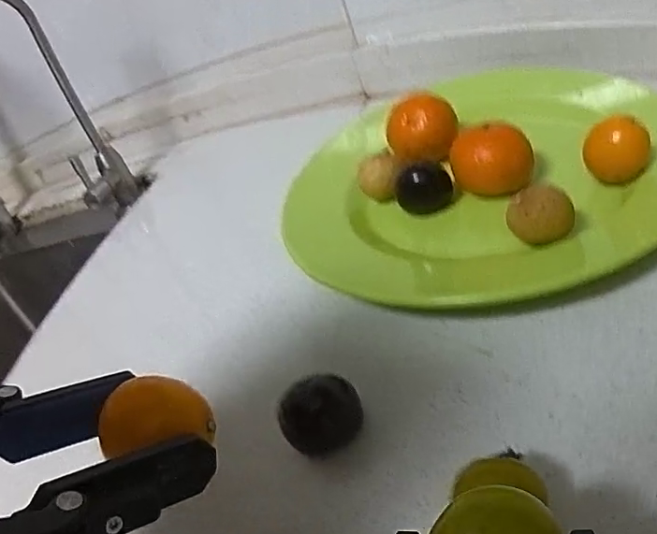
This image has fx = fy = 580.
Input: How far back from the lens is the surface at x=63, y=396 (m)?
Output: 0.159 metres
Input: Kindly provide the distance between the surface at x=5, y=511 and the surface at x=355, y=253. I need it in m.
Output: 0.229 metres
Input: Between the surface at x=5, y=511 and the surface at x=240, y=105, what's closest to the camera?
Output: the surface at x=5, y=511
